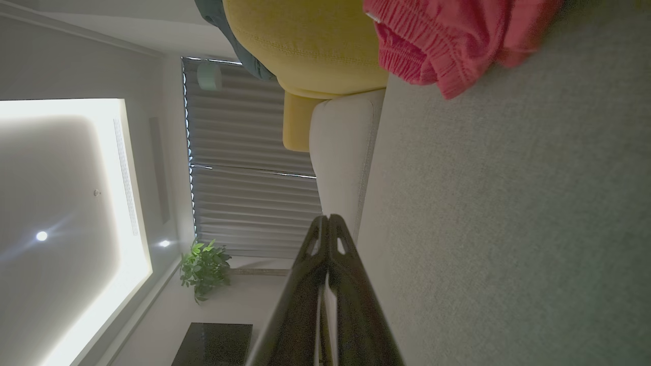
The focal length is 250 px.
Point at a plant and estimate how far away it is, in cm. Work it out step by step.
Location: (204, 266)
Opposite edges: (181, 282), (225, 254)
Apparent size = √((225 - 181)² + (282 - 254)²) = 52 px
True size ≈ 70.9 cm
Depth = focal length × true size / apparent size = 250 × 70.9 / 52 = 340.9 cm
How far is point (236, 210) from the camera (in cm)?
403.4
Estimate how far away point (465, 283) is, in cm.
16.9
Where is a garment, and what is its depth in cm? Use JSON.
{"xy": [444, 37], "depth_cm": 13.8}
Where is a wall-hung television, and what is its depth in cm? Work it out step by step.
Location: (215, 342)
Opposite edges: (181, 344), (249, 344)
Apparent size = 249 - 181 = 68 px
True size ≈ 71.7 cm
Depth = focal length × true size / apparent size = 250 × 71.7 / 68 = 263.6 cm
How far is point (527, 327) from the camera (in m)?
0.127
